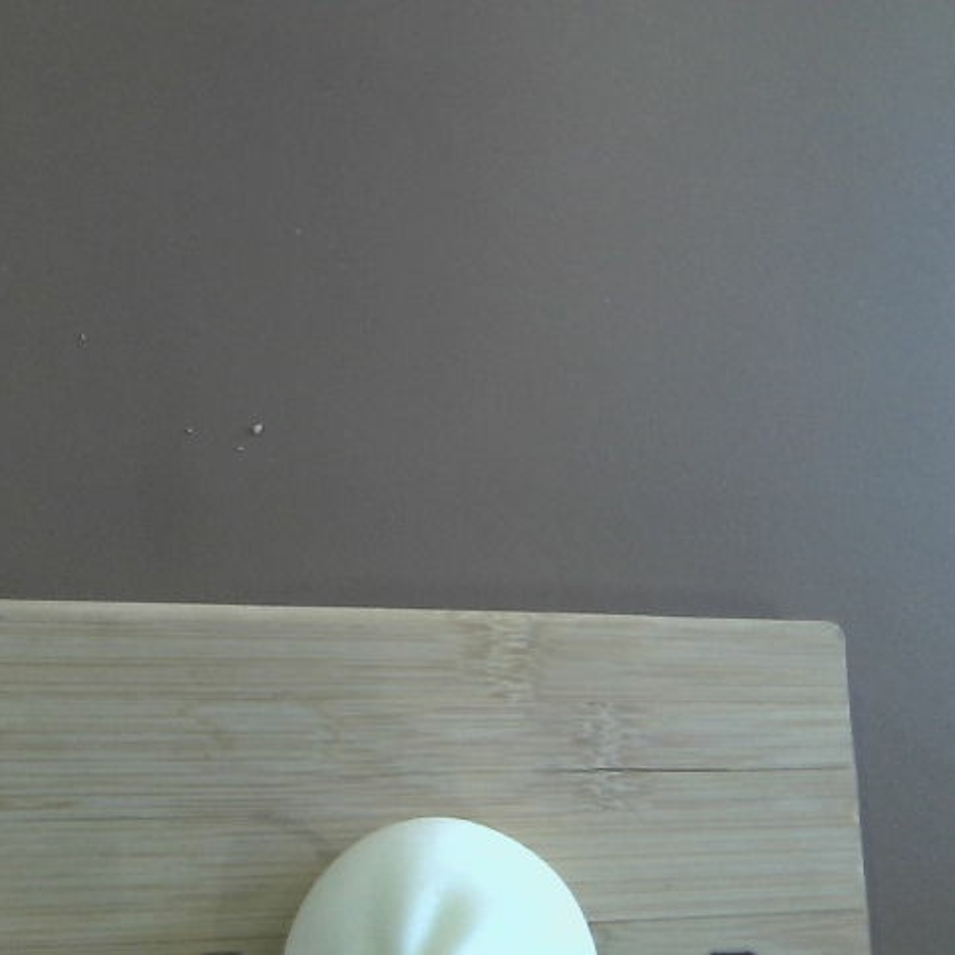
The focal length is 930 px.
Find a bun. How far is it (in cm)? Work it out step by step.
Pixel: (438, 902)
Edges: (313, 886), (568, 886)
Apparent size = 568 - 313 = 255 px
Real size: about 4.9 cm
Distance = focal length * real size / apparent size = 930 * 4.9 / 255 = 17.9 cm
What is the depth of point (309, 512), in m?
0.220
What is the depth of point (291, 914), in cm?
18.5
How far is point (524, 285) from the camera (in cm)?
24.5
